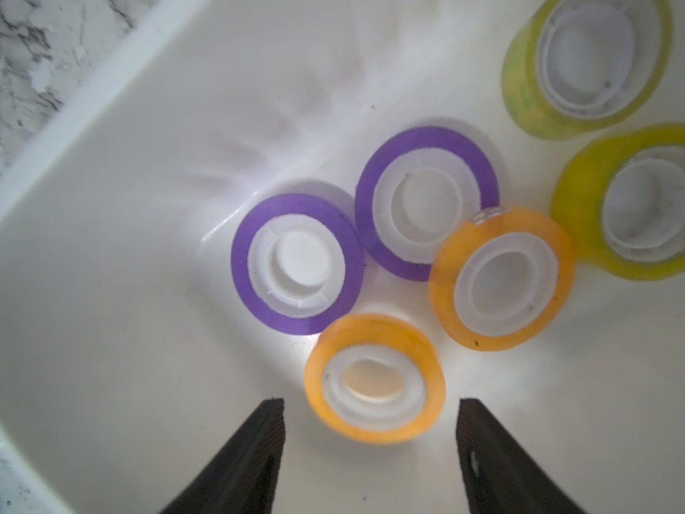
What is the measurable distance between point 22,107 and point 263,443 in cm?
15.3

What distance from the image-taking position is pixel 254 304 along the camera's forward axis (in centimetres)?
12.4

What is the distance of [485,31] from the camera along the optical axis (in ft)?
0.303

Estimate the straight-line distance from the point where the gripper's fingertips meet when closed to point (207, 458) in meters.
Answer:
0.058

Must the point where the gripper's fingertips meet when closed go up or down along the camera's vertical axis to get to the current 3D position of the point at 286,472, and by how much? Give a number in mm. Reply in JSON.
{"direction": "down", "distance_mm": 36}

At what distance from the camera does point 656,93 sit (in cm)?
8.8

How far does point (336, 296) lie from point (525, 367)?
8.6 centimetres

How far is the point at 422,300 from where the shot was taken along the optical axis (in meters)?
0.117

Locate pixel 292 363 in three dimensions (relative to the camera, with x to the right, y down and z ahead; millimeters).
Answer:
(-22, 45, 134)

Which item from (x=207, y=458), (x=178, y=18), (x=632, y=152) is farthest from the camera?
(x=207, y=458)

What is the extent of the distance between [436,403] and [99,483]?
10.2cm

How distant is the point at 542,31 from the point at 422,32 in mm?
37

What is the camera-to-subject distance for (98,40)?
114mm

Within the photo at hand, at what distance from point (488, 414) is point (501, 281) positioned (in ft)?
0.161

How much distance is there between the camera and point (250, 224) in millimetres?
118

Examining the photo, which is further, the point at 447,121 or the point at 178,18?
the point at 447,121

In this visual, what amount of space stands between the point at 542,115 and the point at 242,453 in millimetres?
123

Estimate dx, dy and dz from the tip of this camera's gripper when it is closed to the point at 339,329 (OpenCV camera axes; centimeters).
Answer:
(-0.8, -2.5, 1.1)

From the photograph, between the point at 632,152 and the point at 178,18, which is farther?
the point at 632,152

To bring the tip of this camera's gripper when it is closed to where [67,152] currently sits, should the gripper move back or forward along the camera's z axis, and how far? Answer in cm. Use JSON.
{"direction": "back", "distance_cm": 3.7}

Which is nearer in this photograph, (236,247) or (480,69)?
(480,69)

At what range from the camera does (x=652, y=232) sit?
9.3cm

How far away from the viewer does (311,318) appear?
0.401 feet

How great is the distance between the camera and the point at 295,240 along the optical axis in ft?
0.391

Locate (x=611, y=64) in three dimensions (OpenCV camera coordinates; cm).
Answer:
(8.2, -5.5, 8.2)

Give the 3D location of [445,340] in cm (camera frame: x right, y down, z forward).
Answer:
(4.4, 3.3, 12.0)

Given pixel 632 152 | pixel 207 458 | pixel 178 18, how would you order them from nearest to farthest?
1. pixel 178 18
2. pixel 632 152
3. pixel 207 458
